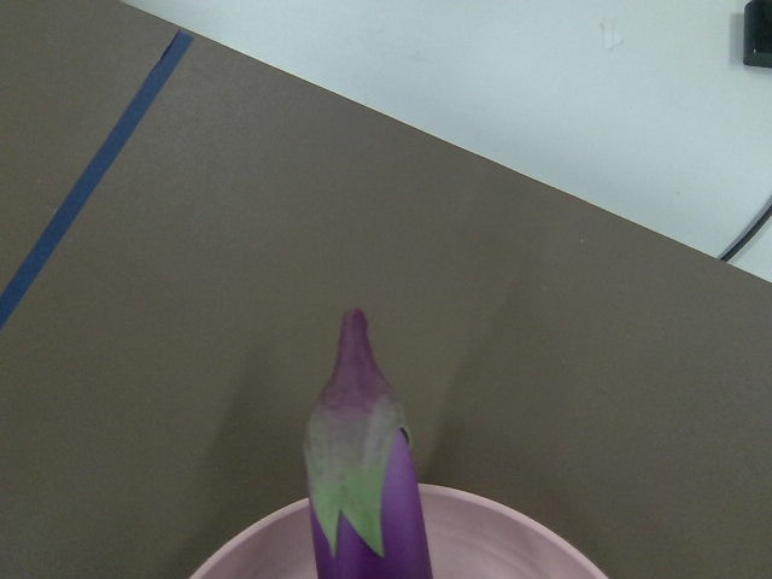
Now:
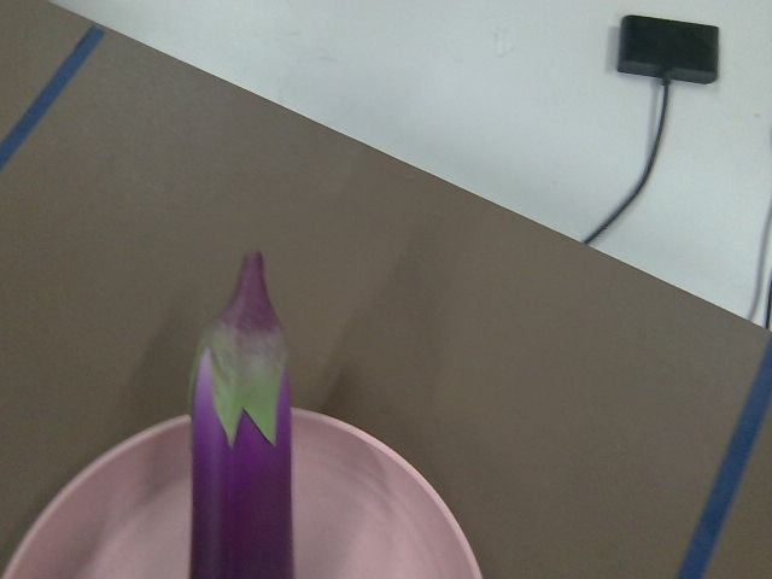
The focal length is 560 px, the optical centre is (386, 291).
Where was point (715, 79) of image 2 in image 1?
out of view
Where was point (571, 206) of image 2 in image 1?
[698, 219]
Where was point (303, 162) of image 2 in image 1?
[418, 180]
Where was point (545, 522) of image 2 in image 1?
out of view
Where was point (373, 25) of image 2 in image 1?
[467, 20]
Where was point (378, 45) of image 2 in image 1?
[473, 41]
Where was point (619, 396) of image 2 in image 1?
out of view
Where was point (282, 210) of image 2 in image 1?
[398, 235]
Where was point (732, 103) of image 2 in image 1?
out of view
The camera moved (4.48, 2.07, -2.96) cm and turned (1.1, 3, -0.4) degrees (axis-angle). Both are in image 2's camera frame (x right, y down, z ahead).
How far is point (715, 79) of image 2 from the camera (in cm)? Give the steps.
In image 1: out of view, so can't triangulate
Depth ≈ 38.8 cm
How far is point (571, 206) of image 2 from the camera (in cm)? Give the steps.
In image 1: (698, 219)
Lens distortion: small
Corrected for the turn = (698, 219) rotated by (-1.1, -3, 0.4) degrees = (660, 234)
Shift in x = 660 - 571 = 89 px
Pixels from centre = 660 - 386 = 274 px
Depth = (focal length × move right - pixels from centre × move ahead) / shift = (560 × 4.48 - 274 × (-2.96)) / 89 = (2508.8 - (-811.04)) / 89 = 3319.84 / 89 = 37.3 cm
